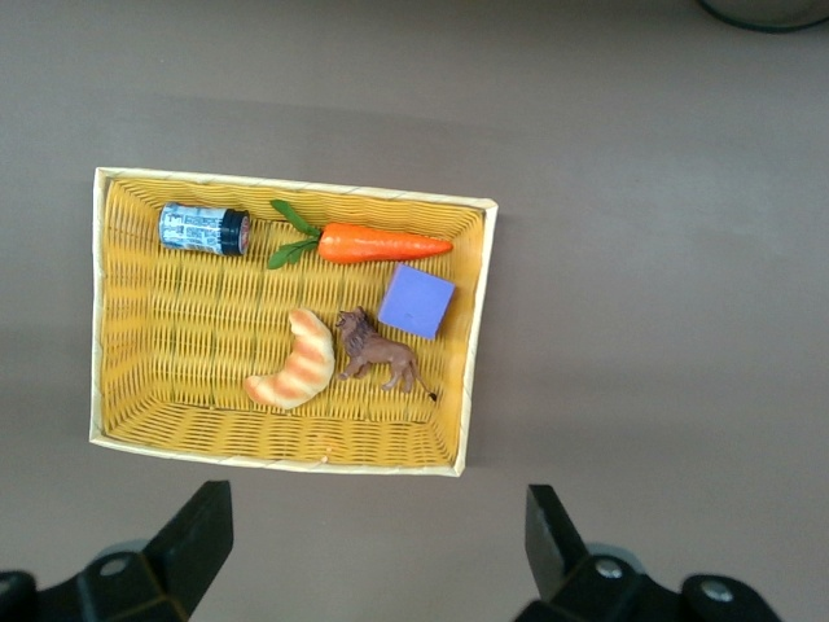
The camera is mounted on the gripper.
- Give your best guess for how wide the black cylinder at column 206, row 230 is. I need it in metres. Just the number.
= 0.043
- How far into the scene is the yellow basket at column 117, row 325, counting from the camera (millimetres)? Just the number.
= 517
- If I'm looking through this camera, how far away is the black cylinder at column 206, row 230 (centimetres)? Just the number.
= 49.8
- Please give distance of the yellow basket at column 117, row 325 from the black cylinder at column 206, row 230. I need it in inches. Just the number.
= 5.6
